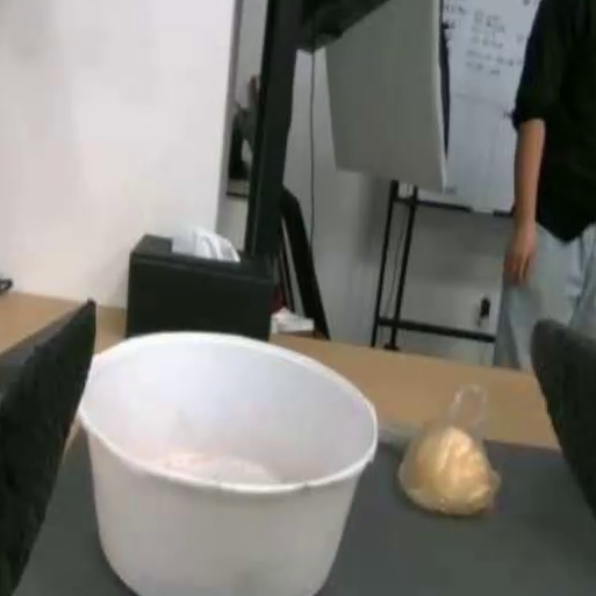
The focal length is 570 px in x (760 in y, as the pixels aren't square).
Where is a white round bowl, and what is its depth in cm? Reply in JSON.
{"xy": [231, 444], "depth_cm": 53.6}
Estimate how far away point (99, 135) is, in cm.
84.3
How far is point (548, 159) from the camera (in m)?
1.810
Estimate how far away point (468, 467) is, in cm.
52.4
